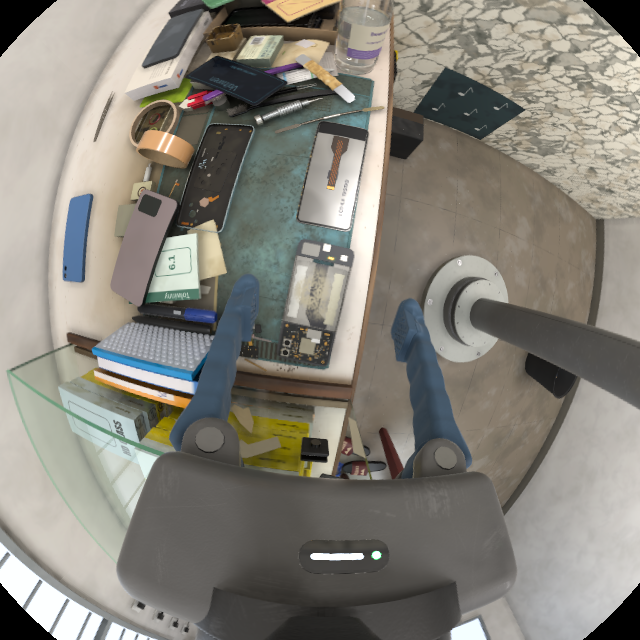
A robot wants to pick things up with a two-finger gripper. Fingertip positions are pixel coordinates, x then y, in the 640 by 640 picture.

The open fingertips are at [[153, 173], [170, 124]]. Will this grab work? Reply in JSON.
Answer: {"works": true}

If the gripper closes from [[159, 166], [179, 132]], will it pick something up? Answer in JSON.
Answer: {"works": true}

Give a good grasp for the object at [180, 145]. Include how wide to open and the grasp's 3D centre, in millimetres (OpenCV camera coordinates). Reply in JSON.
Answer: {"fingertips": [[154, 163], [170, 132]], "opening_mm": 49, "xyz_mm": [-208, -227, 227]}

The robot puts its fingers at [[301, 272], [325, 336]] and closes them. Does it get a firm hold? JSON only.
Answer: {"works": false, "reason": "slips"}

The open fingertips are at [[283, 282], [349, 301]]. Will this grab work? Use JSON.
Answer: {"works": true}

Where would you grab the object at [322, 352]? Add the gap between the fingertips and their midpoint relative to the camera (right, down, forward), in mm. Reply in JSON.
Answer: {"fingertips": [[279, 297], [347, 311]], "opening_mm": 90, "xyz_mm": [-8, -20, 324]}

